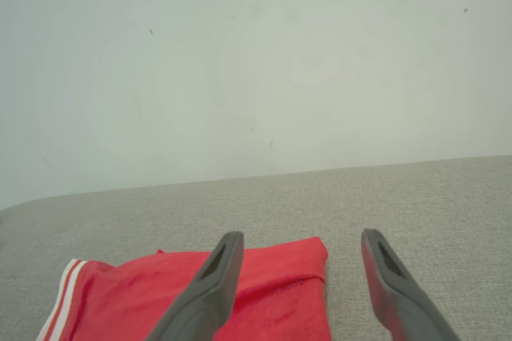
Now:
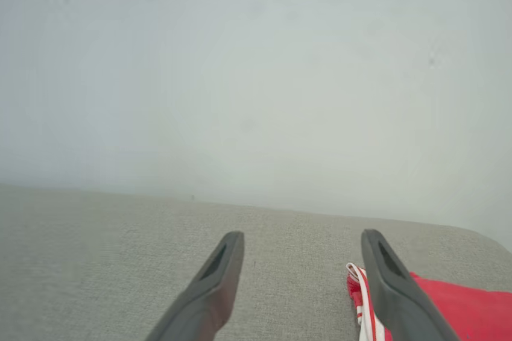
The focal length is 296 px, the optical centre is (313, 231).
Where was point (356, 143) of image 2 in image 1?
[407, 98]
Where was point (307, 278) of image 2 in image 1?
[392, 198]
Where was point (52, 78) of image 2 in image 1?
[146, 95]
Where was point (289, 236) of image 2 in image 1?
[366, 176]
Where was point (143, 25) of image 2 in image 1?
[214, 34]
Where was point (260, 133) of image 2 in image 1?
[319, 107]
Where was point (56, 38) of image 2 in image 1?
[146, 61]
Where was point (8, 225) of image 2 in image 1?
[143, 202]
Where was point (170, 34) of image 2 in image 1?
[236, 37]
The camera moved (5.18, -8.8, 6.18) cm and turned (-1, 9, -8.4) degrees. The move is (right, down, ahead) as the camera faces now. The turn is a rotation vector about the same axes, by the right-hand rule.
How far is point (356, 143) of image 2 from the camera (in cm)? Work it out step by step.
In image 1: (407, 98)
Lens distortion: small
Without the rotation = (407, 98) rotated by (1, -9, 8.4) degrees = (376, 109)
Disparity in y = 109 − 143 = -34 px
Pixels from centre = 109 − 231 = -122 px
Depth = (focal length × move down − pixels from centre × move ahead) ÷ disparity = (296 × (-8.8) − (-122) × 6.18) ÷ (-34) = (-2604.8 − (-753.96)) ÷ (-34) = -1850.84 ÷ (-34) = 54.4 cm
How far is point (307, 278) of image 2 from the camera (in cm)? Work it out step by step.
In image 1: (392, 198)
Lens distortion: small
Without the rotation = (392, 198) rotated by (1, -9, 8.4) degrees = (348, 202)
Disparity in y = 202 − 278 = -76 px
Pixels from centre = 202 − 231 = -29 px
Depth = (focal length × move down − pixels from centre × move ahead) ÷ disparity = (296 × (-8.8) − (-29) × 6.18) ÷ (-76) = (-2604.8 − (-179.22)) ÷ (-76) = -2425.58 ÷ (-76) = 31.9 cm
